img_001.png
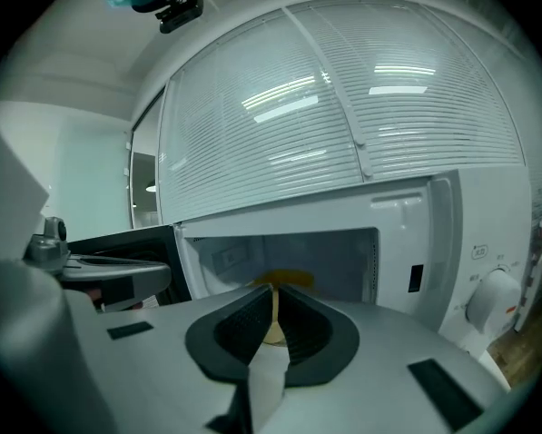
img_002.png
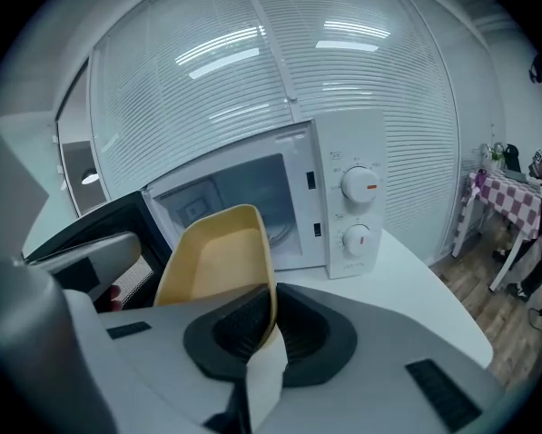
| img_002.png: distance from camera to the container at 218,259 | 0.16 meters |
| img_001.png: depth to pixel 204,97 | 0.60 meters |
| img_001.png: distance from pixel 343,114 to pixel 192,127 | 0.77 meters |
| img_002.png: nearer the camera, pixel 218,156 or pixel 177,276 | Pixel 177,276 |
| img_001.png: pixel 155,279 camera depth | 0.11 meters |
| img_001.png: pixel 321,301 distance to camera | 0.07 meters |
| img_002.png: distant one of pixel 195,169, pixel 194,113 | Pixel 194,113 |
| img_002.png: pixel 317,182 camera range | 0.17 meters |
